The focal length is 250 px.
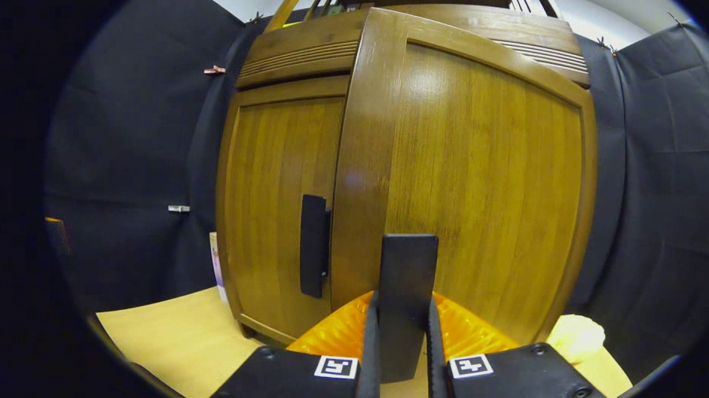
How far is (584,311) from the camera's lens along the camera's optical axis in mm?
599

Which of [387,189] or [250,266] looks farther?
[250,266]

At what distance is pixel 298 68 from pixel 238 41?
40.81 inches

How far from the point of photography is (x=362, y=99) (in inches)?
5.58

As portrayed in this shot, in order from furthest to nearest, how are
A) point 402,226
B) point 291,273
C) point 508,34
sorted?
point 291,273
point 508,34
point 402,226

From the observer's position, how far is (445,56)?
0.458 feet

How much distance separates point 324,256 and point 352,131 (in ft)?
0.618

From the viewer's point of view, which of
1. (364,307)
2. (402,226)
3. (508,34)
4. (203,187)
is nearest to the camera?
(364,307)

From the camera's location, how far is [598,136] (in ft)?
1.709

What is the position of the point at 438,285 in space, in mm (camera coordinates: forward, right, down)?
(162, 60, 75)

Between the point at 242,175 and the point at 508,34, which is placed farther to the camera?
the point at 242,175

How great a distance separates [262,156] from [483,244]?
0.317 m

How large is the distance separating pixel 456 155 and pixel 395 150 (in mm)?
44

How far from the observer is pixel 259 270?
1.187 feet

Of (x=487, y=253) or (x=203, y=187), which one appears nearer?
(x=487, y=253)

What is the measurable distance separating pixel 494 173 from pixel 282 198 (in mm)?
270

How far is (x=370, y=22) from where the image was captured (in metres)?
0.130

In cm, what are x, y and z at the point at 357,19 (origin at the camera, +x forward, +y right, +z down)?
(27.9, -1.3, -31.6)

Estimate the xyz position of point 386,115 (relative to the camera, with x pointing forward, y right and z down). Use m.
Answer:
(0.144, 0.019, -0.060)

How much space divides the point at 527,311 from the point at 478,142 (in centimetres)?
20.4

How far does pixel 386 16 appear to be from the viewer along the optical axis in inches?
5.16

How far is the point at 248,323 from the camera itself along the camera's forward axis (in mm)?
407

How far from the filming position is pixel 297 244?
32.6cm
